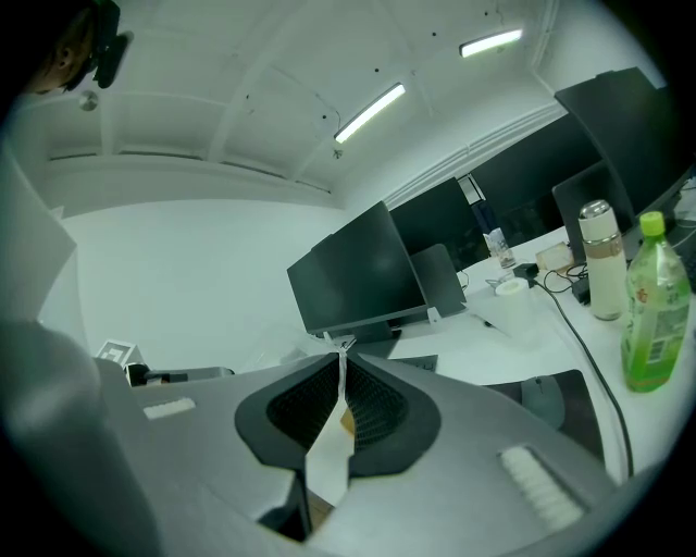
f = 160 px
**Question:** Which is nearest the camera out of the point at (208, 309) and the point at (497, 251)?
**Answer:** The point at (497, 251).

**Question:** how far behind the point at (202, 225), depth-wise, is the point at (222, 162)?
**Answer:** 0.41 m.

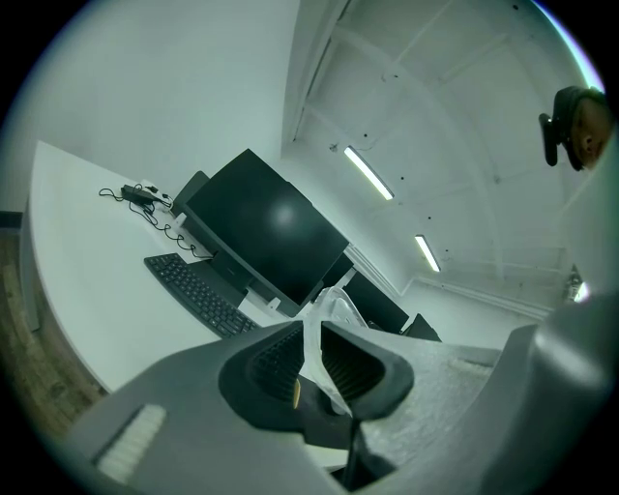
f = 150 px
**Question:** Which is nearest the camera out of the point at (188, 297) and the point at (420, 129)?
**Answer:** The point at (188, 297).

